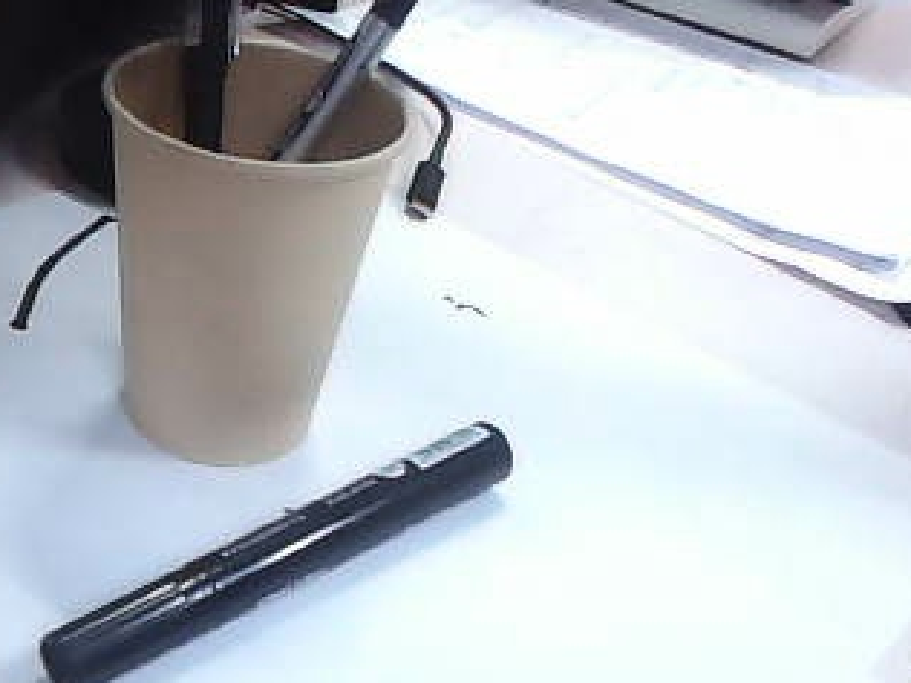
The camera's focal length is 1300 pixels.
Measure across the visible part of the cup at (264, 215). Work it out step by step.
Physical size ≈ 10.6 cm
Edges: (256, 45), (277, 456)
Size in the image = √((277 - 256)² + (456 - 45)²) = 412 px
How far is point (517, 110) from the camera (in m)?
0.577
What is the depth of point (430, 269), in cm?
45.2
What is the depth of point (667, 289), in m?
0.463
